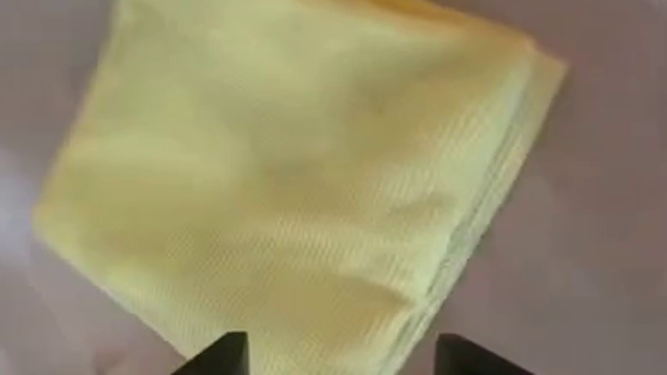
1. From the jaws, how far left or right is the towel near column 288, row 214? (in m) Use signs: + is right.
-0.014
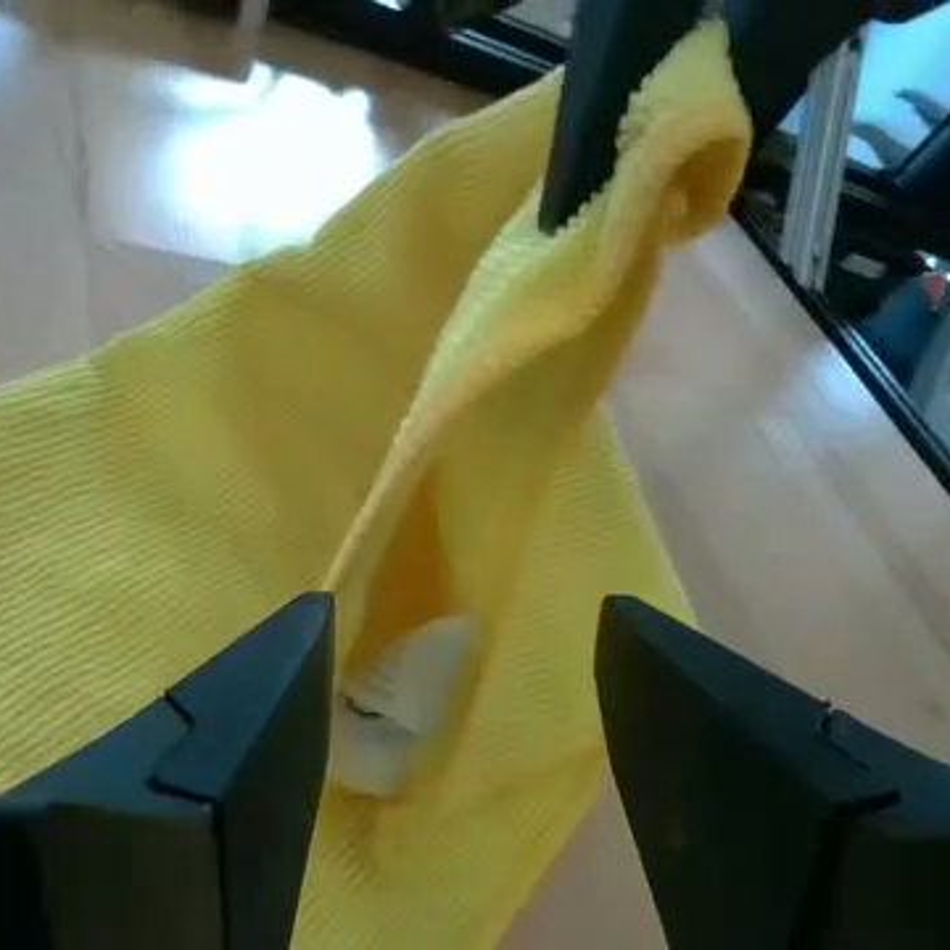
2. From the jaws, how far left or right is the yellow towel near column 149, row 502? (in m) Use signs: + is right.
-0.064
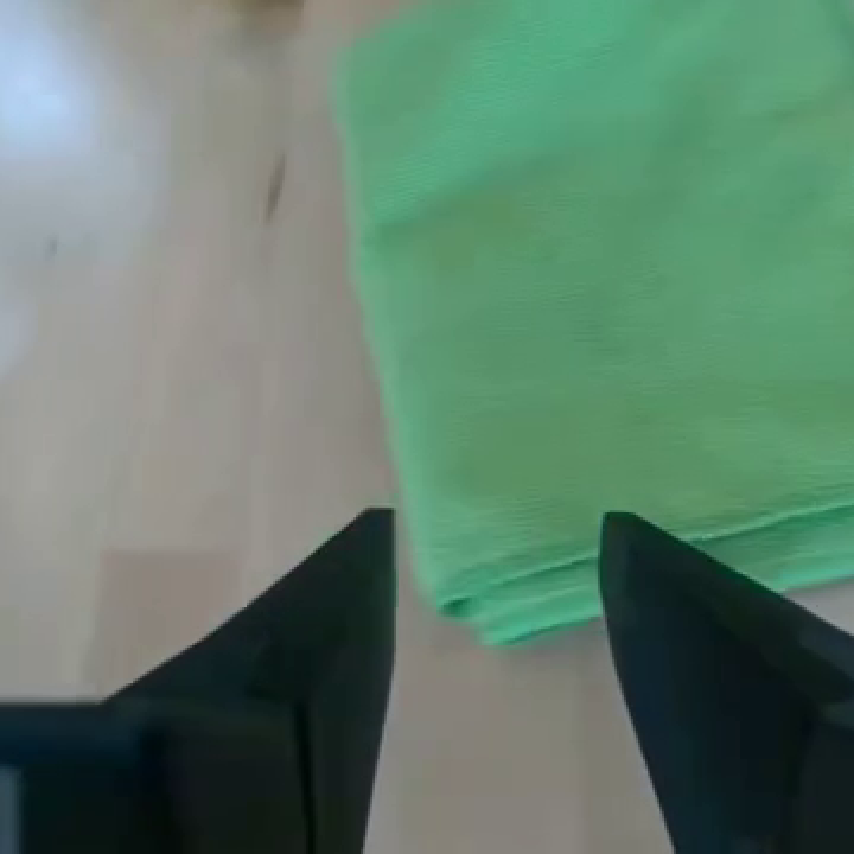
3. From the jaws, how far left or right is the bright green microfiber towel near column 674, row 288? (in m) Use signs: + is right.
0.054
